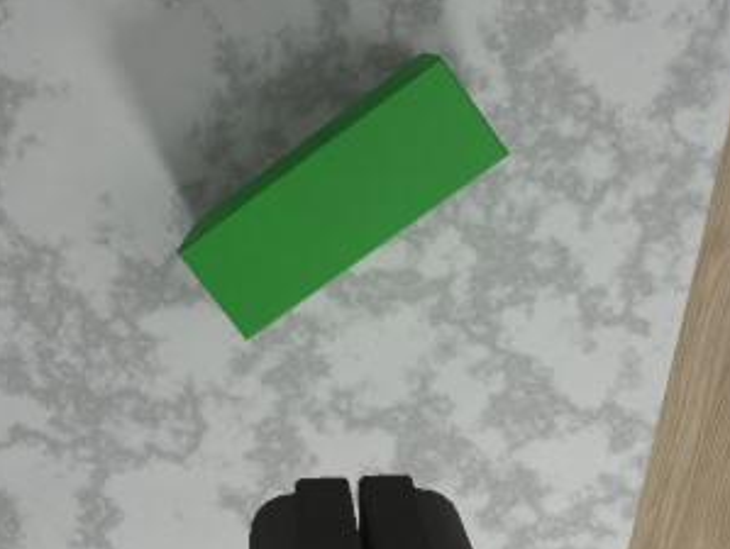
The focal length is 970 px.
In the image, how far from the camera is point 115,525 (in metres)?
0.51

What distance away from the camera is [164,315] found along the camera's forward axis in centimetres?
47.8

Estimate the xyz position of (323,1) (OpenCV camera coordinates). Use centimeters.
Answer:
(-2.0, -12.6, 44.6)

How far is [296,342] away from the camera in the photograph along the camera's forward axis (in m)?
0.48

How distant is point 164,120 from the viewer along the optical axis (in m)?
0.46

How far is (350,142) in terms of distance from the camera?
395mm

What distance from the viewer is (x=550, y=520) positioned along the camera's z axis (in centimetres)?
51.6

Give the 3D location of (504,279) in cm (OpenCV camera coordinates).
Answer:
(6.7, 0.2, 48.3)

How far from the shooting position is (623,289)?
0.49m

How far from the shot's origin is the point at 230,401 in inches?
19.34
